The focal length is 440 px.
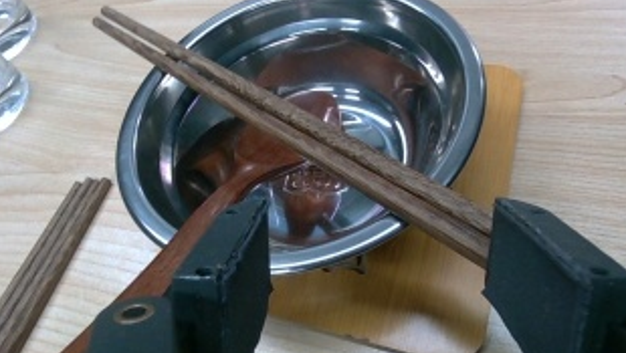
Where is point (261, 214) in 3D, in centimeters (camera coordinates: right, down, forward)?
(-1.1, 0.8, 9.4)

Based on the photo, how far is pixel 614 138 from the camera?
17.5 cm

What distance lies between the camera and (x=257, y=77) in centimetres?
20.9

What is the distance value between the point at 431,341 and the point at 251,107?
105 millimetres

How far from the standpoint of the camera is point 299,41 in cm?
20.6

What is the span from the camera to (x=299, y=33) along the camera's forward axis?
20.4 centimetres

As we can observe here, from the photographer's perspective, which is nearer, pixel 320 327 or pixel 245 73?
pixel 320 327

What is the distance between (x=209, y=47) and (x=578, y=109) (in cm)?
16.5

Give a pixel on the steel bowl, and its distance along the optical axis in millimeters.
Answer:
(441,51), 165 millimeters

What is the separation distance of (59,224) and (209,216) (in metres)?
0.130

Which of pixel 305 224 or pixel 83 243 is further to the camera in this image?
pixel 83 243

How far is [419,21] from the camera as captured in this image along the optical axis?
0.569 ft

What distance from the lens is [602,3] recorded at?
0.713 ft

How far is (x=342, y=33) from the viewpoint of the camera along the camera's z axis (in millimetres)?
199

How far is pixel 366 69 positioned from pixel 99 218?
0.482ft

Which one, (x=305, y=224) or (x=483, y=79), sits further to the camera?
(x=305, y=224)

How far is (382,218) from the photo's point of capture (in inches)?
4.39

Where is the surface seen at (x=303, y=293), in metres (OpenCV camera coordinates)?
(-0.003, 0.045, 0.168)
